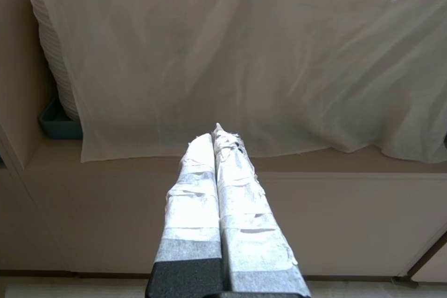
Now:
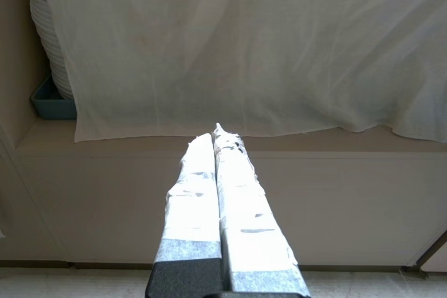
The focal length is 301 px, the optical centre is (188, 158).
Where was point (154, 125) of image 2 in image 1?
[156, 145]
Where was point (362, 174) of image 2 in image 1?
[353, 192]
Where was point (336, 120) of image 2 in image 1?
[328, 141]
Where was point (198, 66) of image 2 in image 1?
[197, 91]
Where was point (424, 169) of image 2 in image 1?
[412, 187]
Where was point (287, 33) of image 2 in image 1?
[281, 62]
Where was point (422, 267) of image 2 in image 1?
[413, 277]
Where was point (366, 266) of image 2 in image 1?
[360, 276]
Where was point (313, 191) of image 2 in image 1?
[307, 207]
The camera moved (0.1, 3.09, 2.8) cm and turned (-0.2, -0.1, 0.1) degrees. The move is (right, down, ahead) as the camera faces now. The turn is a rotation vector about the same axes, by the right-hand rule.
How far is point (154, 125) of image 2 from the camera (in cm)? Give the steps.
Same point in image 1: (156, 145)
Lens distortion: small
With the camera's turn undone = (156, 145) rotated by (0.2, 0.1, -0.1) degrees = (157, 144)
Parallax in y = 144 - 125 = 19 px
Pixels from centre = 144 - 158 = -14 px
Depth = (focal length × move down - pixels from centre × move ahead) / parallax = (301 × 3.09 - (-14) × 2.8) / 19 = (930.09 - (-39.2)) / 19 = 969.29 / 19 = 51.0 cm
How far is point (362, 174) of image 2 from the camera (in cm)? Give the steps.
Same point in image 1: (353, 192)
Lens distortion: small
With the camera's turn undone = (353, 192) rotated by (0.2, 0.1, -0.1) degrees = (354, 191)
Parallax in y = 191 - 174 = 17 px
Pixels from centre = 191 - 158 = 33 px
Depth = (focal length × move down - pixels from centre × move ahead) / parallax = (301 × 3.09 - 33 × 2.8) / 17 = (930.09 - 92.4) / 17 = 837.69 / 17 = 49.3 cm
